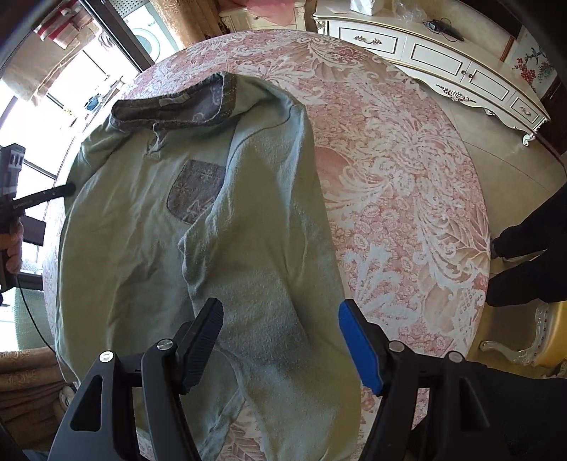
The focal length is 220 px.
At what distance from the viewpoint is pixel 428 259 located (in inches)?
6.06

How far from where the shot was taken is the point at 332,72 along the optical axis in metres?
0.207

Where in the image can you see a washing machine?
(147, 41)

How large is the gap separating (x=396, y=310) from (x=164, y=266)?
20.6 cm

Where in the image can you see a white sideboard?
[439, 57]

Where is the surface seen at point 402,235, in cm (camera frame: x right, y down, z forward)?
(10.2, -0.8, 16.1)

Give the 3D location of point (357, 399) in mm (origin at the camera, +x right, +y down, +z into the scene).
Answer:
(63, 126, 137)

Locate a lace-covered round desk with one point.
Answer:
(408,184)

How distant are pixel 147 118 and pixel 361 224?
266 mm

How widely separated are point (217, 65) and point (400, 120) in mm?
277

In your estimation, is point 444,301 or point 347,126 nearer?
point 444,301

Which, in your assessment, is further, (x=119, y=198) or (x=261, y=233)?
(x=119, y=198)

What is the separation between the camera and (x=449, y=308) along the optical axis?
142mm

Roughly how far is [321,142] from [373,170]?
0.055 metres

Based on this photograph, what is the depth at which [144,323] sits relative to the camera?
17.5 centimetres

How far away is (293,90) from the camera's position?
208 mm

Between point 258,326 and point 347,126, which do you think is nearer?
point 258,326

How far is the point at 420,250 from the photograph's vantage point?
0.157 meters

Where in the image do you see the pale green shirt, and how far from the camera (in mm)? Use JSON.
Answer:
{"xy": [198, 227], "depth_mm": 153}

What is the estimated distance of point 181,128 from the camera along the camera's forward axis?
19.5cm

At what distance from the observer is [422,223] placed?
0.160 m
